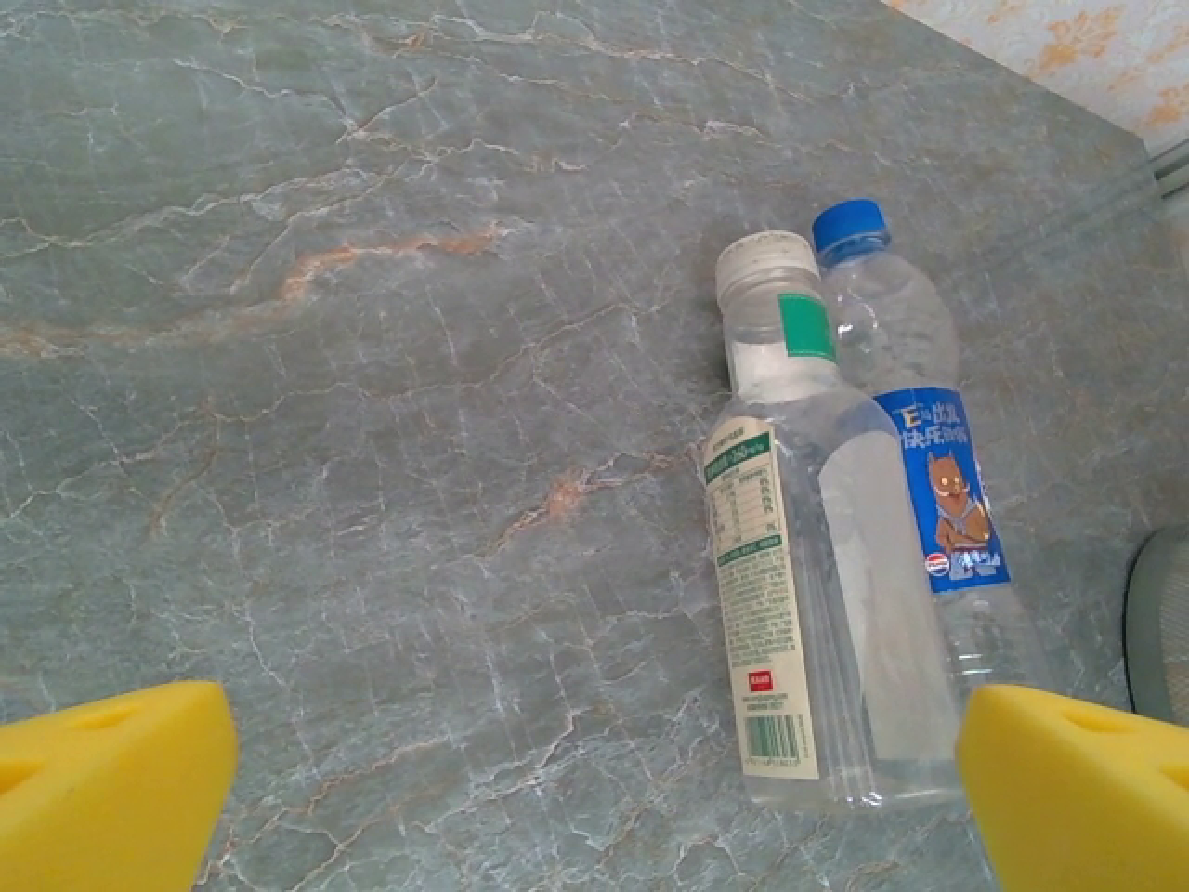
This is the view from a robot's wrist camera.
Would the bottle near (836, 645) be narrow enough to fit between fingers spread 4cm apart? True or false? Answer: False
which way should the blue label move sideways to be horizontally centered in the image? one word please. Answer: Left
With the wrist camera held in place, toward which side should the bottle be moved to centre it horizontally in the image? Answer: Left
